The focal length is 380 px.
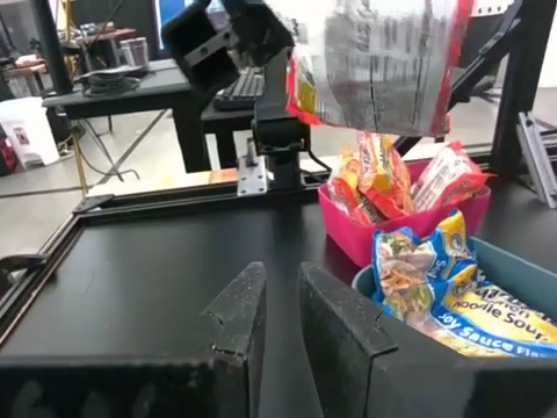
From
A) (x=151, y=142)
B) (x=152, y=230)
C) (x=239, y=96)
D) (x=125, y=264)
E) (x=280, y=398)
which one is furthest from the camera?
(x=151, y=142)

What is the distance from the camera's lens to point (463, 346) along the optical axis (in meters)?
0.272

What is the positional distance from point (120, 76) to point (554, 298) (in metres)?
1.060

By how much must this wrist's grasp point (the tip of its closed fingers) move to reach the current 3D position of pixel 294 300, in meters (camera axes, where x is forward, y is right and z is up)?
(0.319, 0.016, -0.083)

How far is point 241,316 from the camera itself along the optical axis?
71mm

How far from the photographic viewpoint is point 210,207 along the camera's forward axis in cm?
63.4

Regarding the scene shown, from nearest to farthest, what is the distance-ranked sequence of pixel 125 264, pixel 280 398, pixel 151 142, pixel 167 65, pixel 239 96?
pixel 280 398
pixel 125 264
pixel 239 96
pixel 167 65
pixel 151 142

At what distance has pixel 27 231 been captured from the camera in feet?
7.917

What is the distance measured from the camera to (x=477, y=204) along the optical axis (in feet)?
1.549

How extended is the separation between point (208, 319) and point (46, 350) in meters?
0.422

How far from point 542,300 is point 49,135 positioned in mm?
4087

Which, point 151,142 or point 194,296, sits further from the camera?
point 151,142

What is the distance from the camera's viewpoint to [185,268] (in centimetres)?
49.6

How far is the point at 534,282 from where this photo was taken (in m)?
0.326

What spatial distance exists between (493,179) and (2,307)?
2.420 feet

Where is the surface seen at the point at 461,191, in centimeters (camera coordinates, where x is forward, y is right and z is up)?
(45.7, 21.3, 2.1)

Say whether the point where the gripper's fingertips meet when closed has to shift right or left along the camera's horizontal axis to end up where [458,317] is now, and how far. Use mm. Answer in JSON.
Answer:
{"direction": "right", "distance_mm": 135}

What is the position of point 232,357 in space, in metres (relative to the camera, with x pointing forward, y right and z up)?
(0.056, -0.007, -0.022)

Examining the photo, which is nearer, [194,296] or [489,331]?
[489,331]

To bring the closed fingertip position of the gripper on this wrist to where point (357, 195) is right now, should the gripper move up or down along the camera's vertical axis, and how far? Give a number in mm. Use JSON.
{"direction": "up", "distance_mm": 35}

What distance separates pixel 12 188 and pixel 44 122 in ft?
2.390

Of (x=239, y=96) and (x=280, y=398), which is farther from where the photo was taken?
(x=239, y=96)

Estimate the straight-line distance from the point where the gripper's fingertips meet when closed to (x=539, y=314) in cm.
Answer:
25.5

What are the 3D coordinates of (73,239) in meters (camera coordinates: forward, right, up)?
(0.585, -0.334, -0.050)

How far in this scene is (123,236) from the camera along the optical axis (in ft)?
1.914

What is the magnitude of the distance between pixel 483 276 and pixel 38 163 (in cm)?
418.3

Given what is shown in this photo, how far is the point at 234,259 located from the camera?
505 mm
